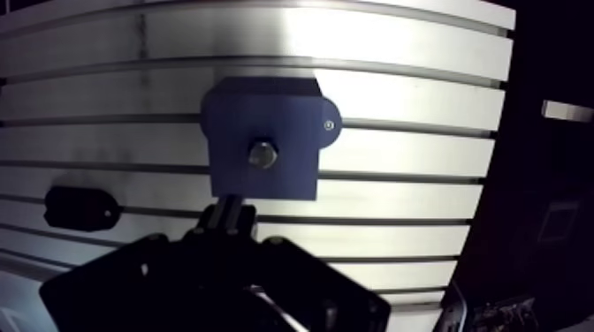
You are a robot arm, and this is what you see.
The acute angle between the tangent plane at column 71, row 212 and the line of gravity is 58 degrees.
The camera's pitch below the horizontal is 65 degrees.
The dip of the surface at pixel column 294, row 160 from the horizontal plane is 1 degree.
